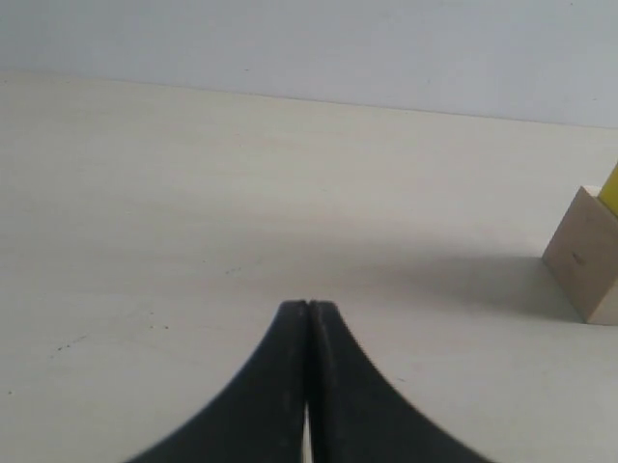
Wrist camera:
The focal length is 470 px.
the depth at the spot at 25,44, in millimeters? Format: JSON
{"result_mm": 606}
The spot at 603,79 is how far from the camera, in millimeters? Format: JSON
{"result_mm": 667}
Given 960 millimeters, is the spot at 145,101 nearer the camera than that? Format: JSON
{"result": true}
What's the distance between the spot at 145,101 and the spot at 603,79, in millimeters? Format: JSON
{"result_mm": 621}
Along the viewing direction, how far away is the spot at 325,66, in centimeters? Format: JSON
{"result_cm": 63.9}
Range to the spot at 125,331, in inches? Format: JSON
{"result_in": 12.5}
